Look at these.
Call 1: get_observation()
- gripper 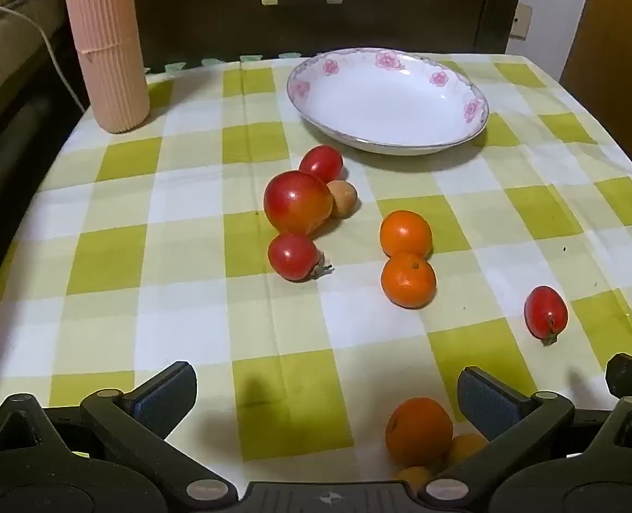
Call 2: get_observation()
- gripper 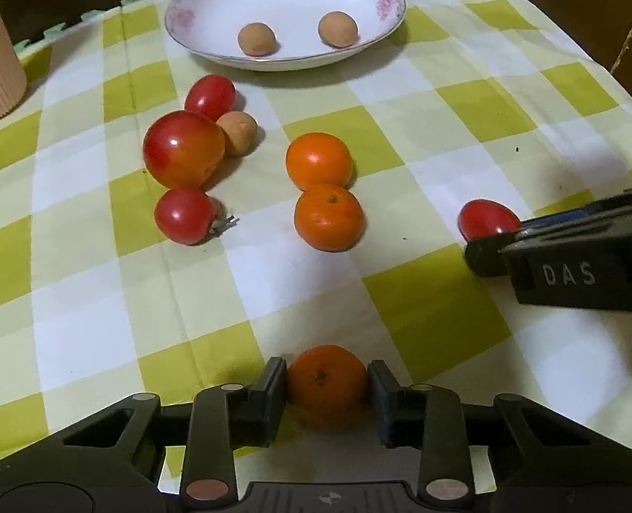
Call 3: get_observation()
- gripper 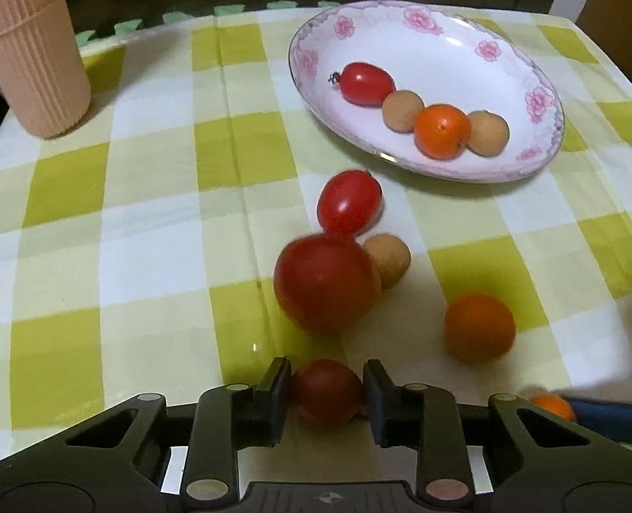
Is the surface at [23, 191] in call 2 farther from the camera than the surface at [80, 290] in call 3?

Yep

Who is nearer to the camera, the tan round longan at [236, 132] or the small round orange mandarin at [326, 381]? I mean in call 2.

small round orange mandarin

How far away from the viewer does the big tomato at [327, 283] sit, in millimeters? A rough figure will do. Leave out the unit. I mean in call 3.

153

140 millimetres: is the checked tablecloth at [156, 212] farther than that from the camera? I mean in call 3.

Yep

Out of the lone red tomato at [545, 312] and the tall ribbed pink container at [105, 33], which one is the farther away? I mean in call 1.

tall ribbed pink container

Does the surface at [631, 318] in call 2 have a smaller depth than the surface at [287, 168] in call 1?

Yep

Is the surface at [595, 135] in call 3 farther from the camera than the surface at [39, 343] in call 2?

Yep

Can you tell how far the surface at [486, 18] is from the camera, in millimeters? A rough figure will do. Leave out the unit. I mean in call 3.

322

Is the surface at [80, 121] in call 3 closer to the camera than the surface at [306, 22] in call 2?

Yep

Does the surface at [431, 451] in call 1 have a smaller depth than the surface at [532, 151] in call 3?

Yep

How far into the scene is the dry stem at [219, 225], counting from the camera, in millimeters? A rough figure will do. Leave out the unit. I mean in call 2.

206

